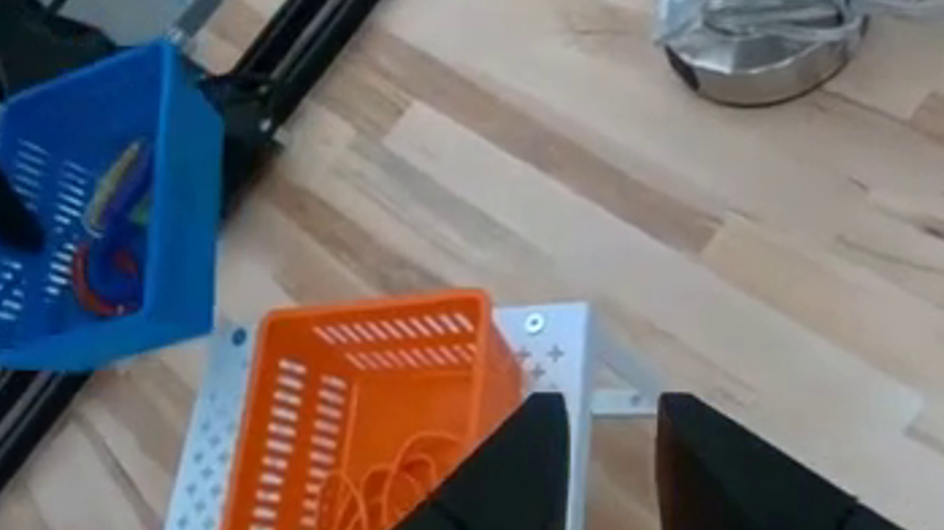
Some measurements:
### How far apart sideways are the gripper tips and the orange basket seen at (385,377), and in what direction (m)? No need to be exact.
0.08 metres to the left, more or less.

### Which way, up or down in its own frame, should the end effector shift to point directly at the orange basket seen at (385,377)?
Move down.

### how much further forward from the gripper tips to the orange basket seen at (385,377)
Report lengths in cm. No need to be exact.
Still 27 centimetres.

